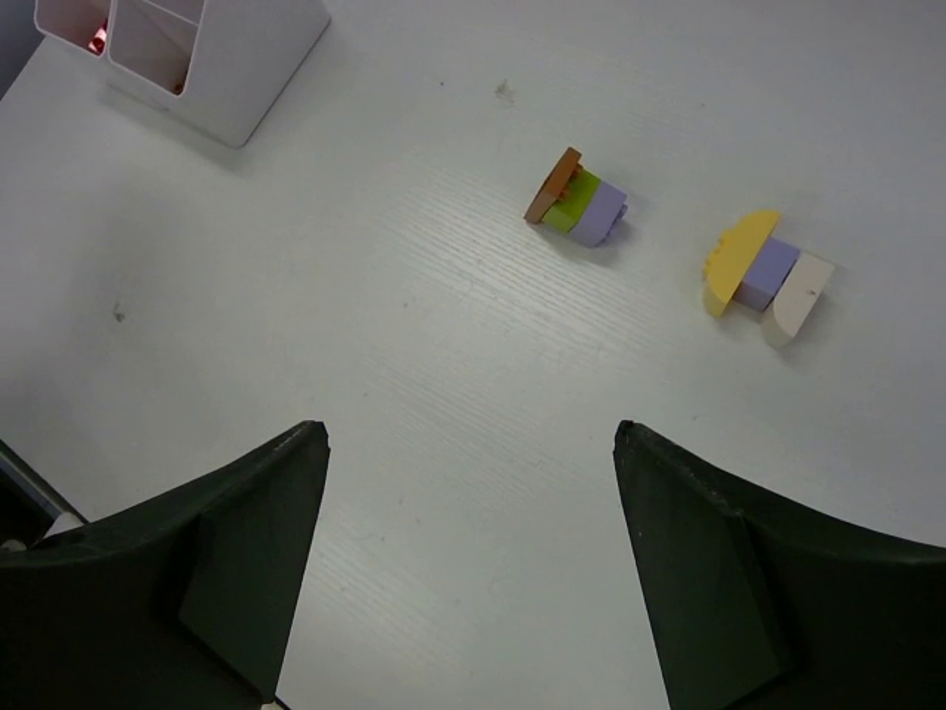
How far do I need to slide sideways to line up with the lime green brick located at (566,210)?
5.9 cm to the right
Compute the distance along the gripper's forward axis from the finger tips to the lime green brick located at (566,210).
21.7 cm
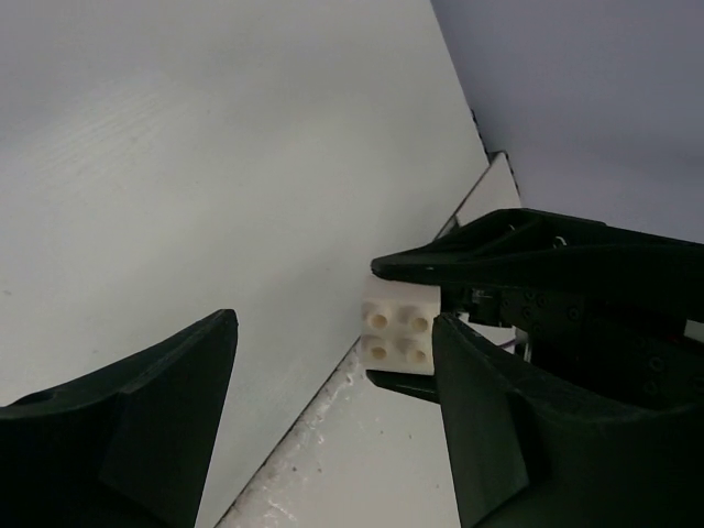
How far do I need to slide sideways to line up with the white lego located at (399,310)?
2.6 cm to the right
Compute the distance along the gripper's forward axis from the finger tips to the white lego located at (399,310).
1.4 cm
